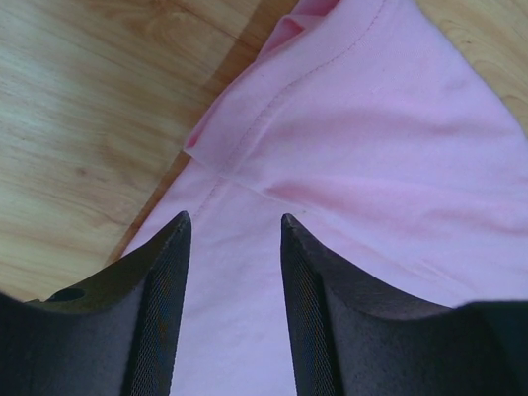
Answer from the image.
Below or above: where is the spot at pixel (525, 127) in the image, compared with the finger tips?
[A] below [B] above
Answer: B
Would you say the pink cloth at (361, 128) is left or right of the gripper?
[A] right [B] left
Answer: A
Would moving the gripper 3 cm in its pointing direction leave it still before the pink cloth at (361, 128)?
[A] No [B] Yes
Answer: B
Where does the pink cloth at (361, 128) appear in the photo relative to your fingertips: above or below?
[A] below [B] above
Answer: B
